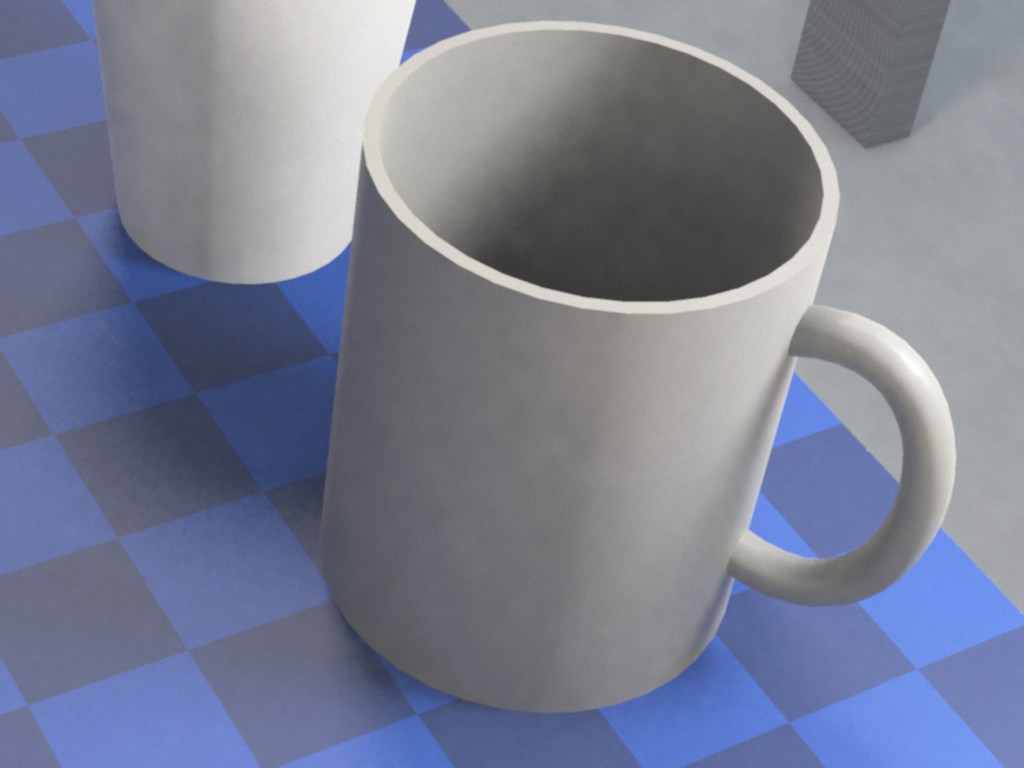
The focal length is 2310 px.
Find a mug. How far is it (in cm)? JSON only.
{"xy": [573, 423], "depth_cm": 41.6}
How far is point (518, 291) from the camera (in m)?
0.400
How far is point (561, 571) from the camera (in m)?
0.442
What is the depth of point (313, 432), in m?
0.522
